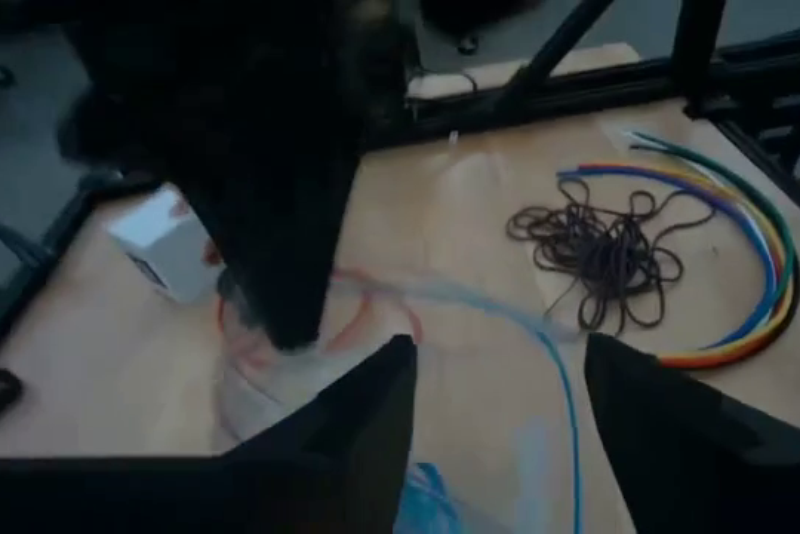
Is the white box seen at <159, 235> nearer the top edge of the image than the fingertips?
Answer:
Yes
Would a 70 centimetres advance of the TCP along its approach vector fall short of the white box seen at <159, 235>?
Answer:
No
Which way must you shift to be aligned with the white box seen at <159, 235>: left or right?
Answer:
Left
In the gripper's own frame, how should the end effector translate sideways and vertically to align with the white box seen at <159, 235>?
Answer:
Left: 26.0 centimetres, down: 5.0 centimetres
